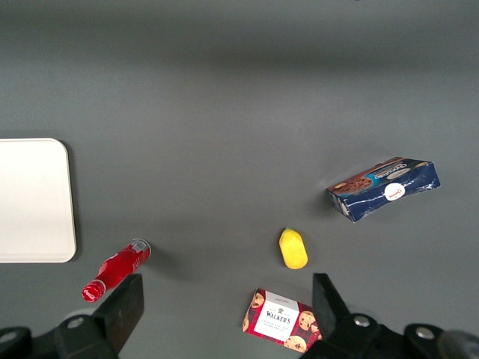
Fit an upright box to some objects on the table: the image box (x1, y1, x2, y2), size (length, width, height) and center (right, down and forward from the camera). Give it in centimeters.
blue cookie box: [327, 162, 440, 222], [16.5, 5.4, 11.4], [25.3, 1.5, 53.2] cm

